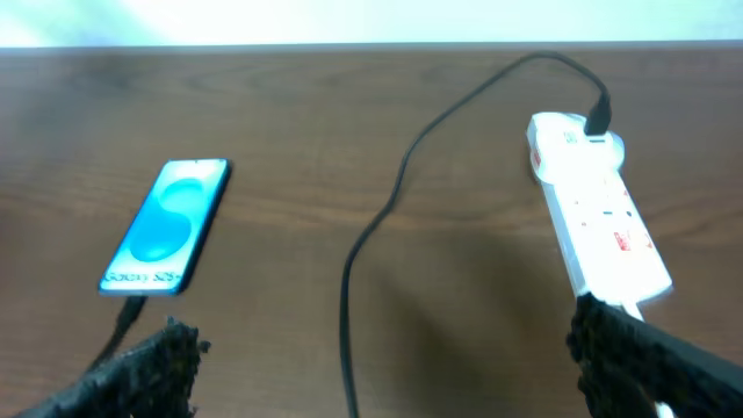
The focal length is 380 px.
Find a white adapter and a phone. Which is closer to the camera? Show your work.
White adapter: pixel (615, 266), depth: about 27.4 cm
Phone: pixel (153, 262), depth: about 32.2 cm
Compare the depths: 27.4 < 32.2
Closer: white adapter
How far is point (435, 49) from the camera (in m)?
0.547
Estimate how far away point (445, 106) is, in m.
0.455
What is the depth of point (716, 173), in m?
0.361
